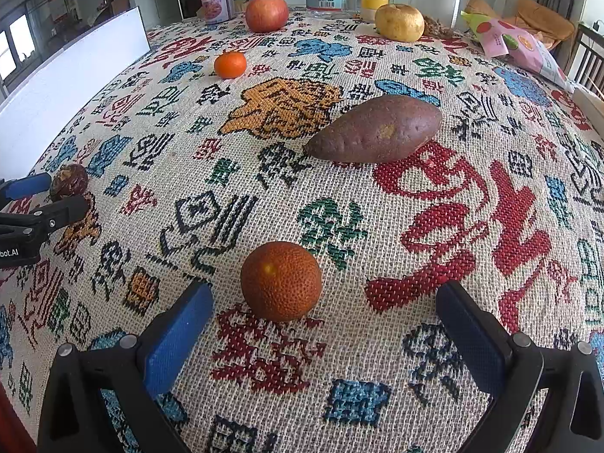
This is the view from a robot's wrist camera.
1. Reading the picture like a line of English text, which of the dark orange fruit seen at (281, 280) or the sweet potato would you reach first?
the dark orange fruit
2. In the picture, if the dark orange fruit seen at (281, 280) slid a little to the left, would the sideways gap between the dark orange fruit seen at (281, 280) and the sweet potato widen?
yes
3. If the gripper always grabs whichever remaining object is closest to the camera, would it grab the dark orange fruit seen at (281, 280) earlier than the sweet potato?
yes
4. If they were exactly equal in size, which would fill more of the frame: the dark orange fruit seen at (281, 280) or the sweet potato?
the dark orange fruit
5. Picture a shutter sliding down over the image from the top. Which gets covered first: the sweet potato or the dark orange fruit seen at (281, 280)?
the sweet potato
